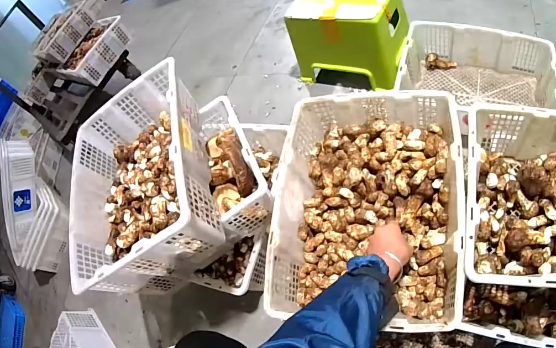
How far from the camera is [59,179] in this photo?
207.8 cm

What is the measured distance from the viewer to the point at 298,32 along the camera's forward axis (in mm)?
1078

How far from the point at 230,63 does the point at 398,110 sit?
1.07 m

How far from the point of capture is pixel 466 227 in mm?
502

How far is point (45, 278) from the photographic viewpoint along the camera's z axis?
1555 mm

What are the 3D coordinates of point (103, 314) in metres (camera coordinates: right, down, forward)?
(-0.841, 0.600, 1.322)

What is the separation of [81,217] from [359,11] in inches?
37.13

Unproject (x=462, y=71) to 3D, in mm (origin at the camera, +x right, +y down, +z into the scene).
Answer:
(640, -392, 1051)

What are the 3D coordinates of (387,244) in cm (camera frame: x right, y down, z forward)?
(18.9, 12.3, 55.8)

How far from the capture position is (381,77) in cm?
105.2

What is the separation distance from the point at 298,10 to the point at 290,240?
2.595ft

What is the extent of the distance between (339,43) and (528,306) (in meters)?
0.92

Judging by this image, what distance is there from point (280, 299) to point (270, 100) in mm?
879

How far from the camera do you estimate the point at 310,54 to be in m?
1.17

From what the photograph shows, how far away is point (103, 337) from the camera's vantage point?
116.8cm

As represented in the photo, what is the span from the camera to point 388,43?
0.97 metres

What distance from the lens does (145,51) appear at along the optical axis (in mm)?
2197
